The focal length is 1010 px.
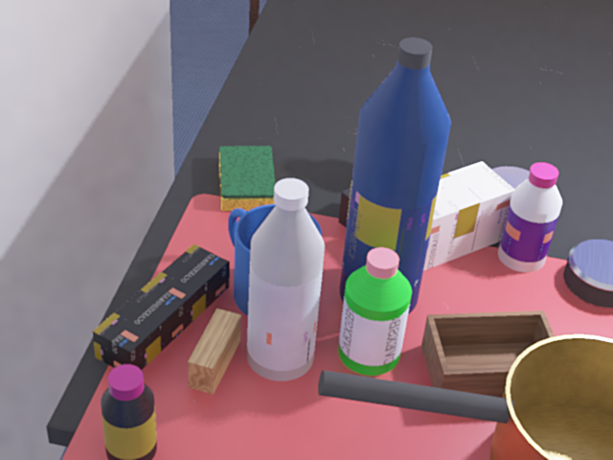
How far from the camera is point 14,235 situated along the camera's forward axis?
141.9 centimetres

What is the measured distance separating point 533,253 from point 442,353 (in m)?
0.216

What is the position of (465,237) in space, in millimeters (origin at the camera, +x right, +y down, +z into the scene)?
(181, 8, 1150)

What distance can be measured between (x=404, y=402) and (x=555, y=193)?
14.19 inches

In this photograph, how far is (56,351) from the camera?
1.672 metres

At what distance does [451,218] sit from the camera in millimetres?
1115

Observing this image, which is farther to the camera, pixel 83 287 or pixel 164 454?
pixel 83 287

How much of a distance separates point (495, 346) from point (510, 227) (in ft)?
0.488

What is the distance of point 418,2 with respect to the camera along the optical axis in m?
1.652

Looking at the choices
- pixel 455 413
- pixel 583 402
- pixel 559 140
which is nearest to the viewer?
pixel 455 413

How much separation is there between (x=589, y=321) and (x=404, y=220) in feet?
0.864

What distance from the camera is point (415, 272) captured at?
41.35 inches

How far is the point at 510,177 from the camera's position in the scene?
1237 mm

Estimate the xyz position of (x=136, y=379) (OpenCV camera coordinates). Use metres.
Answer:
(-0.147, 0.129, 0.869)

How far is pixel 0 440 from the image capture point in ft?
4.930

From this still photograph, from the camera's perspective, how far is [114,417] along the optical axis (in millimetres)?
872

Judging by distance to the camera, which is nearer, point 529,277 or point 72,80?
point 529,277

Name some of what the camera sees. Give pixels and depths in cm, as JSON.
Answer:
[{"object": "sponge", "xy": [246, 176], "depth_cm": 121.8}, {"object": "block", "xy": [214, 351], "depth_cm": 98.2}, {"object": "box", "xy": [162, 309], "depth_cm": 101.9}, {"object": "bottle", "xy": [284, 287], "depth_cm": 92.4}]
